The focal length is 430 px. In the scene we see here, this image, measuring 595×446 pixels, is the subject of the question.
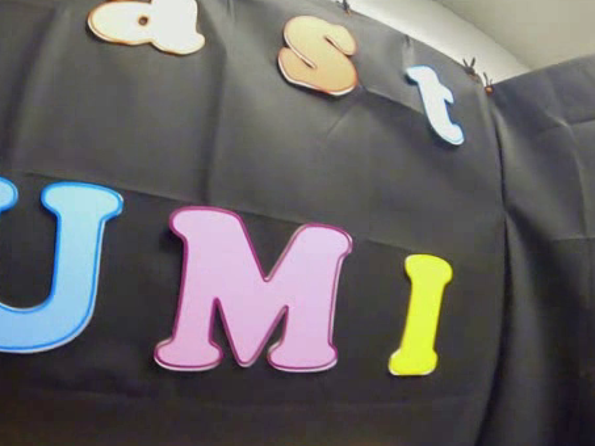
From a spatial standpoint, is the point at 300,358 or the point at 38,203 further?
the point at 300,358

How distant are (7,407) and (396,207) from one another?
2.840 ft

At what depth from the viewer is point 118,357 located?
59.5 cm

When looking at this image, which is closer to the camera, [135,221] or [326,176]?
[135,221]

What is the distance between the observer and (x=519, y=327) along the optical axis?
973 mm

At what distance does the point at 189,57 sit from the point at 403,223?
57.1 centimetres

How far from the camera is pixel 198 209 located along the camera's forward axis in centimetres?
68.2

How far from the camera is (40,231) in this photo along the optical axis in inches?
21.80

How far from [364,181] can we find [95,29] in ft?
2.04

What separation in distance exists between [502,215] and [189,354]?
0.91m

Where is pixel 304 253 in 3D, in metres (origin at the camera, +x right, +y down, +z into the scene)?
(0.013, 0.062, 0.752)

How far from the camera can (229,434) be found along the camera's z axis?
2.178ft

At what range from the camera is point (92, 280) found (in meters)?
0.58

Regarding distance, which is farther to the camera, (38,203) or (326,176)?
(326,176)

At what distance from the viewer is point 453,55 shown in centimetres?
123.4

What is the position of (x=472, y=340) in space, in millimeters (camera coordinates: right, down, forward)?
(448, 302, 942)

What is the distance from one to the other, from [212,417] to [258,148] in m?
0.56

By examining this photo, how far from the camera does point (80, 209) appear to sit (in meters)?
0.59

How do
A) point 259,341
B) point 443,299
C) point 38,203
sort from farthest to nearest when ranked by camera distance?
point 443,299 > point 259,341 > point 38,203

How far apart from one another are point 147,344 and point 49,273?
20.7cm

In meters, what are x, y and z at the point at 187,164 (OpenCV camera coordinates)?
(-0.182, -0.115, 0.689)

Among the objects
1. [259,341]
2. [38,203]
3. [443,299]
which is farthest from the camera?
[443,299]

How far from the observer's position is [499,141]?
1.18 meters
